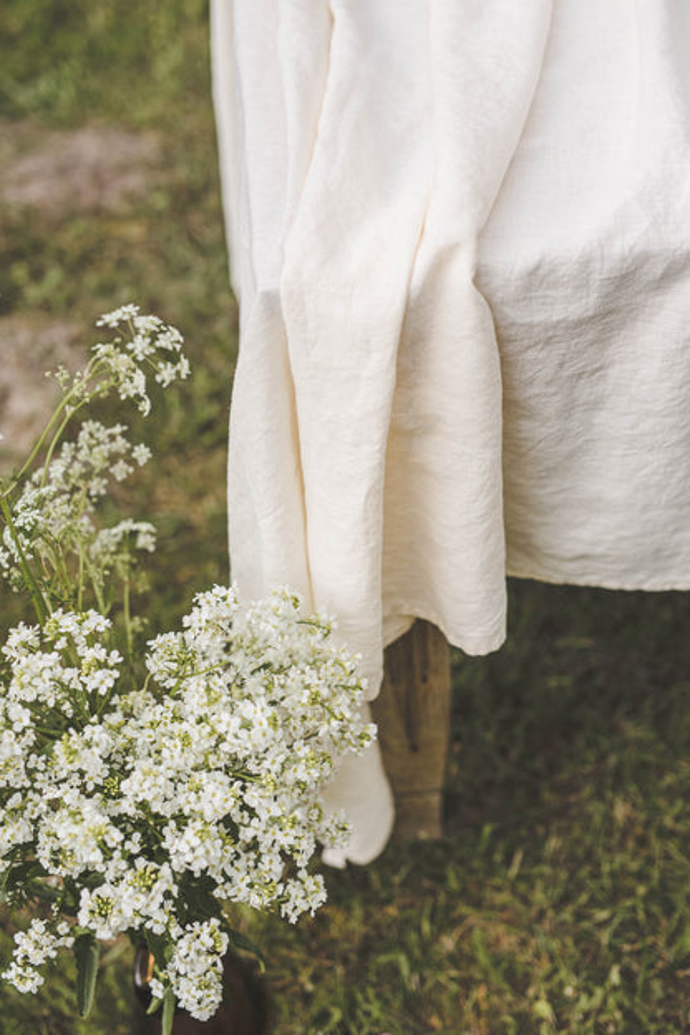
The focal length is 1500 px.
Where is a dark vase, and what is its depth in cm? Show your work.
Location: (231, 1010)
Edge pixels: (135, 987), (269, 1010)
Apparent size = √((269 - 135)² + (1010 - 987)²) = 136 px
True size ≈ 11.6 cm
Distance from the camera = focal length × true size / apparent size = 1500 × 11.6 / 136 = 127.9 cm
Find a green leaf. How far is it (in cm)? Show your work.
Location: (85, 971)
Edge pixels: (85, 1015), (87, 934)
Apparent size = √((87 - 85)² + (1015 - 934)²) = 81 px
True size ≈ 5.6 cm
Distance from the camera = focal length × true size / apparent size = 1500 × 5.6 / 81 = 103.7 cm
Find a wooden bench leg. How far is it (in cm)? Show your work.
Location: (415, 728)
Edge pixels: (415, 838), (418, 621)
Apparent size = √((418 - 415)² + (838 - 621)²) = 217 px
True size ≈ 19.8 cm
Distance from the camera = focal length × true size / apparent size = 1500 × 19.8 / 217 = 136.9 cm
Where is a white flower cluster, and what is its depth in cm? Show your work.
Location: (141, 354)
Edge pixels: (118, 309), (150, 408)
Apparent size = √((150 - 118)² + (408 - 309)²) = 104 px
True size ≈ 7.7 cm
Distance from the camera = focal length × true size / apparent size = 1500 × 7.7 / 104 = 111.1 cm
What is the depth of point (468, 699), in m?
1.605
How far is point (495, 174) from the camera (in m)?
1.078
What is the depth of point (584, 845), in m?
1.464
